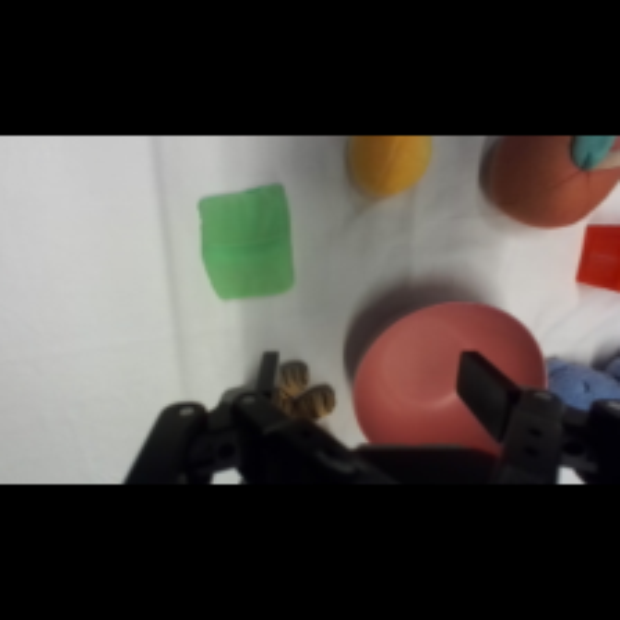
What's the green triangle's width?
=> About 7.3 cm.
Which is the far one, the red-orange fruit or the pink bowl?
=> The pink bowl.
Range to the green triangle?
=> About 28.5 cm.
Please report the distance between the lens and the white table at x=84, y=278.
=> About 33.0 cm.
